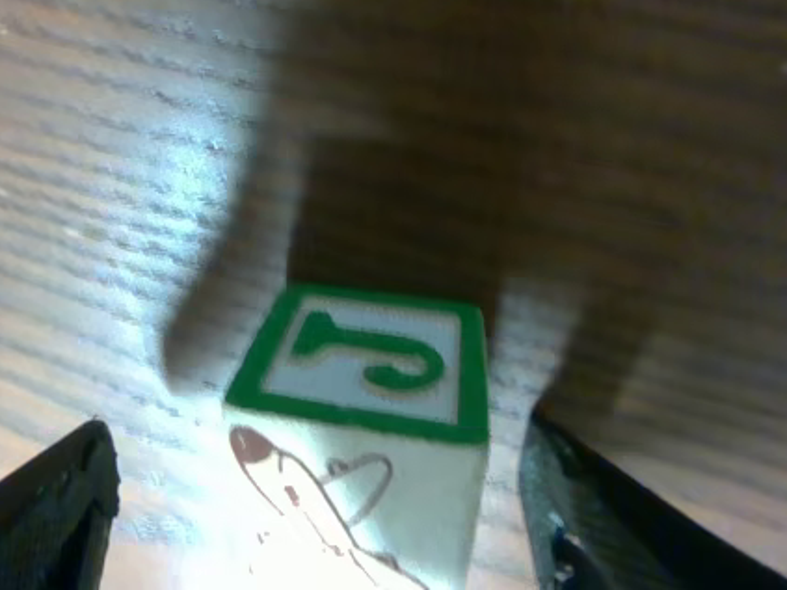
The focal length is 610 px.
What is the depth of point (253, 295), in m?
0.09
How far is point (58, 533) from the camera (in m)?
0.07
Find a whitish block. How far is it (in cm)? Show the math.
Location: (356, 397)
Endpoints: (229, 437), (488, 437)
Apparent size = 488 - 229 = 259 px
Physical size: about 2.9 cm
Depth = focal length * physical size / apparent size = 610 * 2.9 / 259 = 6.8 cm
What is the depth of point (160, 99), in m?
0.08
